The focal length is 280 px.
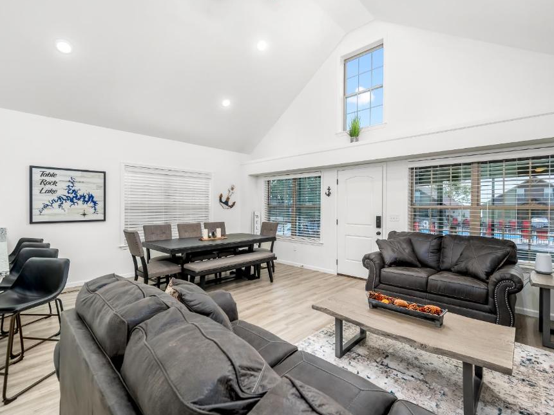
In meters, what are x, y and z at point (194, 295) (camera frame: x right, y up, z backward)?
(-0.43, -0.46, -1.50)

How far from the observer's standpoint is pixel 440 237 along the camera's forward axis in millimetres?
3618

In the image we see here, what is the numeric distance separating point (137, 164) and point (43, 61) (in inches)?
76.7

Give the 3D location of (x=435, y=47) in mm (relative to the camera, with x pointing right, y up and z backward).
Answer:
(2337, 2343, -3874)

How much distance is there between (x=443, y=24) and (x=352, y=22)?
1.73 m

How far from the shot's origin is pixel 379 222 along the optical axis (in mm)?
4587

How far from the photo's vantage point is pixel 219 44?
424 centimetres

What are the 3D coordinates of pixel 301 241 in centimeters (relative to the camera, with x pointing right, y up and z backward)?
(54, -74, -595)

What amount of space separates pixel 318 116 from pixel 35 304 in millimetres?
4944

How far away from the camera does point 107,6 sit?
11.0ft

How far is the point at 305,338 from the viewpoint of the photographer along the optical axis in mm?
2728

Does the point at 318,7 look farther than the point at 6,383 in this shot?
Yes

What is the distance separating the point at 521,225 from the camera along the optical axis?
330cm

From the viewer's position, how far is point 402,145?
13.3 feet

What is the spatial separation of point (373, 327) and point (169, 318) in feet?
5.18

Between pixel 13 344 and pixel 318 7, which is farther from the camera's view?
pixel 318 7

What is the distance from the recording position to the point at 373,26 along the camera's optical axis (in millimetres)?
4629

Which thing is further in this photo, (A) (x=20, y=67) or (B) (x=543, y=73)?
(A) (x=20, y=67)

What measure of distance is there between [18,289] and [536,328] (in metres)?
5.18

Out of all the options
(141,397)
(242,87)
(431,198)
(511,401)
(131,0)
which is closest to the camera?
(141,397)

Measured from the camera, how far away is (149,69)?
420 cm

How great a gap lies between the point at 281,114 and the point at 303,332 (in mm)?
4733

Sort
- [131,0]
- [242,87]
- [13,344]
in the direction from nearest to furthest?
1. [13,344]
2. [131,0]
3. [242,87]
